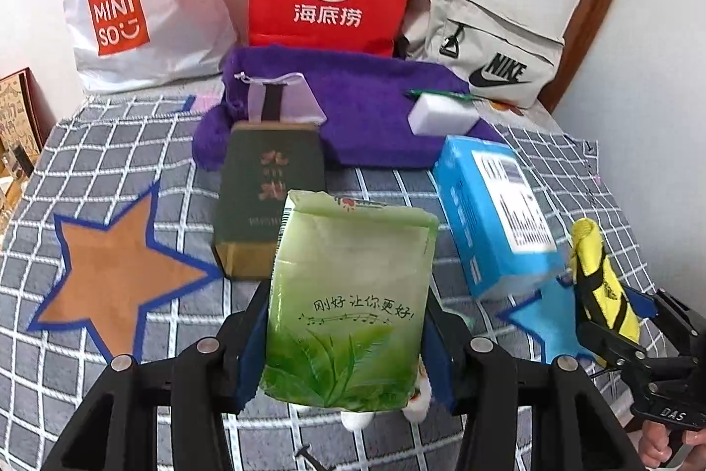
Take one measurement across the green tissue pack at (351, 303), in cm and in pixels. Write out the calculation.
Physical size ~ 5.0 cm
Edge pixels: (270, 292), (424, 314)
Size in pixels = sqrt((424 - 270)**2 + (314 - 292)**2) = 156 px
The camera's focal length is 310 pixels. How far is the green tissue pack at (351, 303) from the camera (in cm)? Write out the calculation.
Distance = focal length * physical size / size in pixels = 310 * 5.0 / 156 = 9.9 cm
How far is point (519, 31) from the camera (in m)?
0.413
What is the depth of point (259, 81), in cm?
37.1
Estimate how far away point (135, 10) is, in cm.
23.1
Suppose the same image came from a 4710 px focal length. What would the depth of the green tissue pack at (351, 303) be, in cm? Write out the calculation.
Distance = focal length * physical size / size in pixels = 4710 * 5.0 / 156 = 151.0 cm
